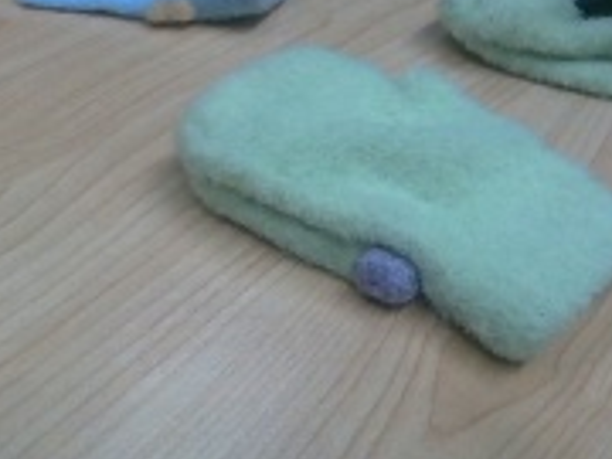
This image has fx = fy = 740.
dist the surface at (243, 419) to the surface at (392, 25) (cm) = 20.0
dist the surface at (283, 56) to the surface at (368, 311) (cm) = 8.0
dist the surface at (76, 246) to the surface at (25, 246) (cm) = 1.3
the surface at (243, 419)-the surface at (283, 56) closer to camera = surface at (243, 419)
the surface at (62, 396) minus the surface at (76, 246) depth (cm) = -3.5
